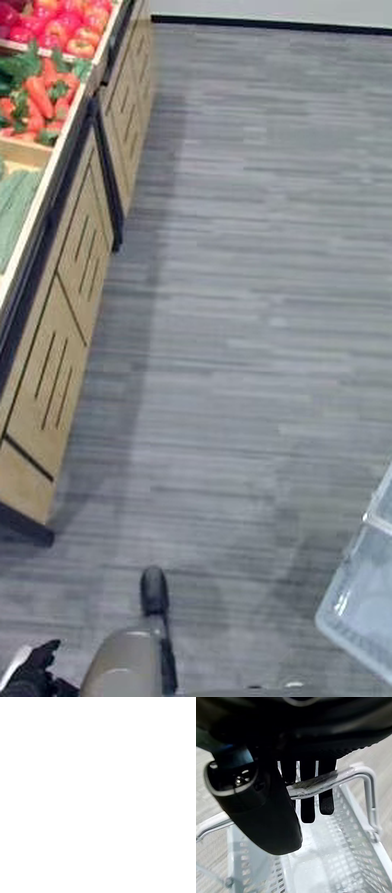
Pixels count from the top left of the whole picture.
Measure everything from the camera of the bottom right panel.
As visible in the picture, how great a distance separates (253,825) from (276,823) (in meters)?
0.012

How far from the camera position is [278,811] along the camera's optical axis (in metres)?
0.065

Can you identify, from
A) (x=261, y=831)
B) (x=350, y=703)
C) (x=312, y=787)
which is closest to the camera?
(x=350, y=703)

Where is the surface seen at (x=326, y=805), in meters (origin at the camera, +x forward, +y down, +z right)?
(0.133, 0.012, 0.036)

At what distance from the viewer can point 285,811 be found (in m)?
0.068

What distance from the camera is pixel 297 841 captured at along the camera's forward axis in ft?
0.279

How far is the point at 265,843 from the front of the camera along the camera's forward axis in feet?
0.247

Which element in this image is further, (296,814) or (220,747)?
(296,814)

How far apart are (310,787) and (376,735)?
0.060 meters

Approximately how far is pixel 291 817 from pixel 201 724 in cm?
5.7

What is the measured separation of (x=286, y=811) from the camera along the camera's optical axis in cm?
6.9

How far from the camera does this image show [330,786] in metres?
0.110

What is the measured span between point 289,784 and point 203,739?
0.237 ft

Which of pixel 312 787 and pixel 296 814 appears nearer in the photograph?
pixel 296 814

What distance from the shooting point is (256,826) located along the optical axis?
0.213 ft

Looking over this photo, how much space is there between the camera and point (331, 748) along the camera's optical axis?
0.191ft

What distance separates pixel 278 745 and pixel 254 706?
15 mm

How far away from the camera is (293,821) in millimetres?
75

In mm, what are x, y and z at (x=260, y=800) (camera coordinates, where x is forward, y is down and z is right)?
(57, 3, -15)

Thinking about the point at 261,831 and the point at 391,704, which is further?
the point at 261,831

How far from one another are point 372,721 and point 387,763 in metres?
1.110

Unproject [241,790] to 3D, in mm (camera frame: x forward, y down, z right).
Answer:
(51, -2, -22)

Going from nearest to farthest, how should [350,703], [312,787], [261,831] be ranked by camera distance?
[350,703] < [261,831] < [312,787]
